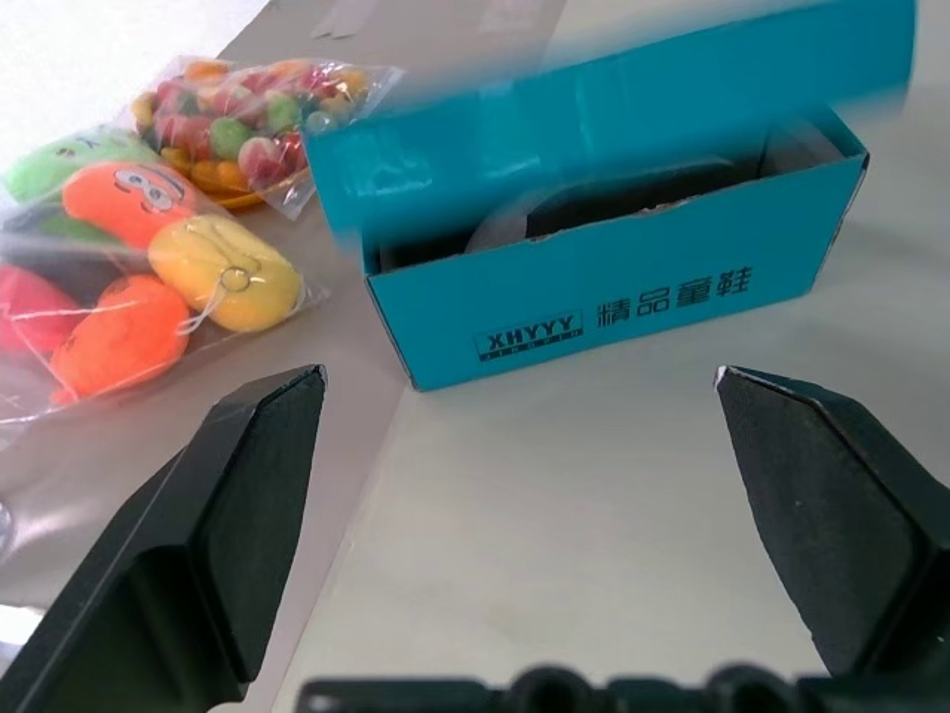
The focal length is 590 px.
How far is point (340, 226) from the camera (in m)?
0.216
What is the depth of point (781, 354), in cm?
26.5
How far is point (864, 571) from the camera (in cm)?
6.7
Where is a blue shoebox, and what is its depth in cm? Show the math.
Location: (641, 245)
Edge pixels: (364, 261), (854, 135)
Apparent size = sqrt((854 - 364)^2 + (261 - 135)^2) = 506 px
Physical size: about 20.5 cm
Depth = focal length * physical size / apparent size = 590 * 20.5 / 506 = 23.9 cm
